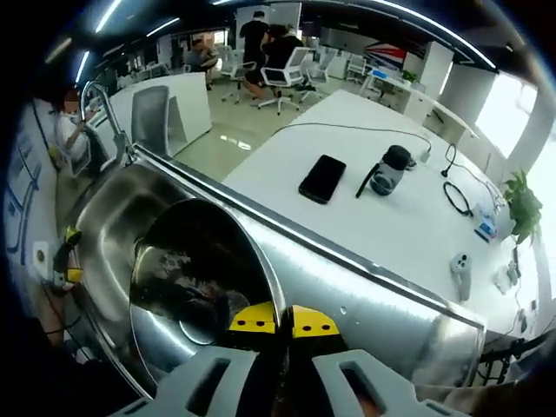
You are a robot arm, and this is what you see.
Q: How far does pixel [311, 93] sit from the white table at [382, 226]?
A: 125.7 in
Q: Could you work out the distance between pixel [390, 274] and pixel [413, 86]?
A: Roughly 161.0 in in a straight line.
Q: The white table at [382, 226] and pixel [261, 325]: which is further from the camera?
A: I think the white table at [382, 226].
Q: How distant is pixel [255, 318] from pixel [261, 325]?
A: I'd say 0.2 in.
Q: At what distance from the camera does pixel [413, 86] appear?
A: I'd say 91.5 in.
